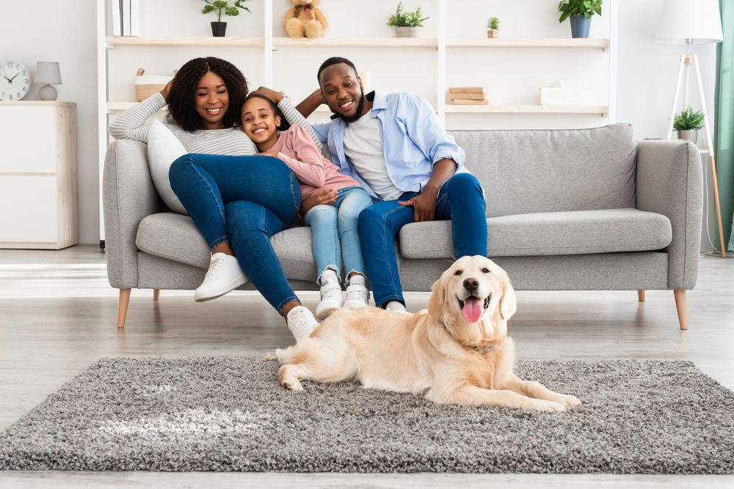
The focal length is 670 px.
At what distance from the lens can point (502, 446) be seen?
1278 millimetres

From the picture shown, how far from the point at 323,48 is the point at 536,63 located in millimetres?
1524

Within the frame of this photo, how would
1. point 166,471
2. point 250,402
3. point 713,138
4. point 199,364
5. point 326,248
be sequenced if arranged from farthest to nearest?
point 713,138 → point 326,248 → point 199,364 → point 250,402 → point 166,471

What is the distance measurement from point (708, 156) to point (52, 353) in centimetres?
433

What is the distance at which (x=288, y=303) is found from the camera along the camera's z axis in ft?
6.84

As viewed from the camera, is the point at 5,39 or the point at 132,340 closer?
the point at 132,340

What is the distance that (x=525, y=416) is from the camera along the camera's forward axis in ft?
4.73

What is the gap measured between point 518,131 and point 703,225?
2494 mm

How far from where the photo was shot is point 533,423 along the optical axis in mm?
1396

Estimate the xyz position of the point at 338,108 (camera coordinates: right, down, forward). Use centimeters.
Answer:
(-11, -54, 265)

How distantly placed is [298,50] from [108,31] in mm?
1415

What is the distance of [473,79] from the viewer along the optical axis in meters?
4.83

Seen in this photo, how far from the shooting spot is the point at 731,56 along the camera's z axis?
4461 mm

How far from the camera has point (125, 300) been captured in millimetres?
2426

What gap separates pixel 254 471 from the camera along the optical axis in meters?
1.22

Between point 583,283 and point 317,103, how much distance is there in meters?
1.36

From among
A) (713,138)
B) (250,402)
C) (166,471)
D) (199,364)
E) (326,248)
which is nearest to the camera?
(166,471)

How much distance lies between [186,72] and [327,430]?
1852mm

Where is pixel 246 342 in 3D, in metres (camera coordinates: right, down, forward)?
(-0.40, 0.33, 2.23)

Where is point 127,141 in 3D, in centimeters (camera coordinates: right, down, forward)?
(-87, -37, 244)

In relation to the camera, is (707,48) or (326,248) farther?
(707,48)

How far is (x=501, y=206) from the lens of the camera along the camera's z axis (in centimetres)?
284

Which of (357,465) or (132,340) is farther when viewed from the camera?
(132,340)
